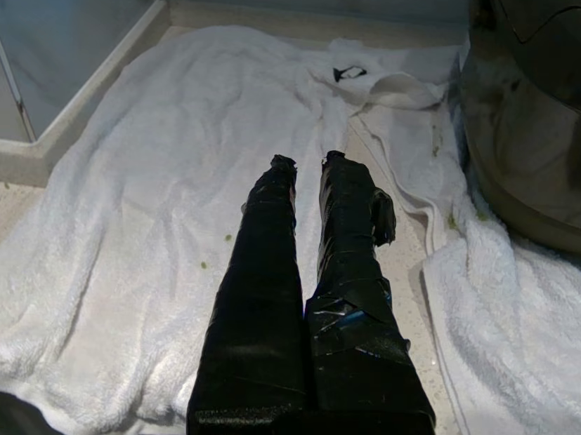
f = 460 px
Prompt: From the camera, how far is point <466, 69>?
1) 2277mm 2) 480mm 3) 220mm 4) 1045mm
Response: 2)

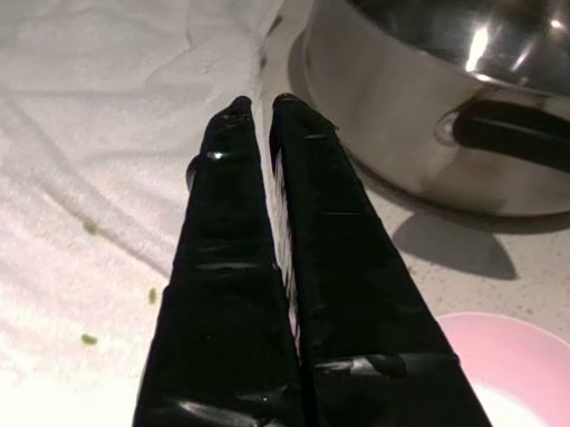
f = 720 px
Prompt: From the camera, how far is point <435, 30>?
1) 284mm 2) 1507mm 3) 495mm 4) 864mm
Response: 3)

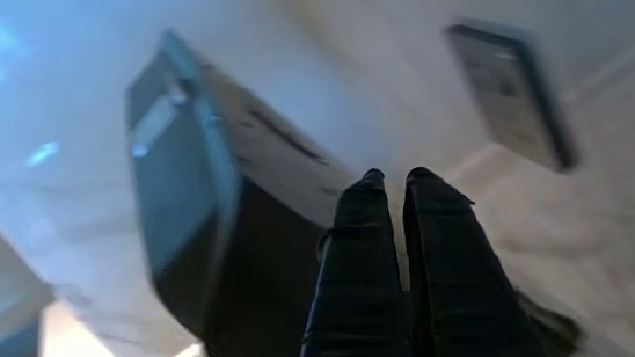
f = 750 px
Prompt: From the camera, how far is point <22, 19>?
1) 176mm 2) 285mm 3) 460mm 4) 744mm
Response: 4)

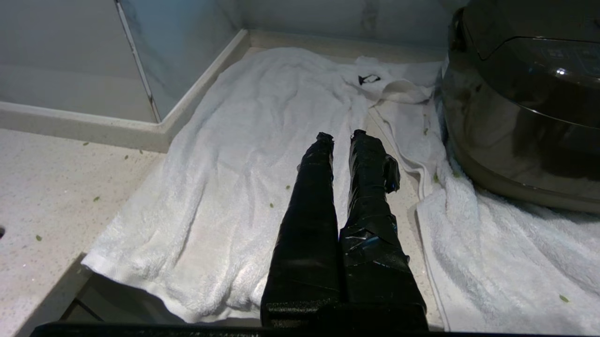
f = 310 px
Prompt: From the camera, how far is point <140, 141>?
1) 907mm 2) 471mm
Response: 2)

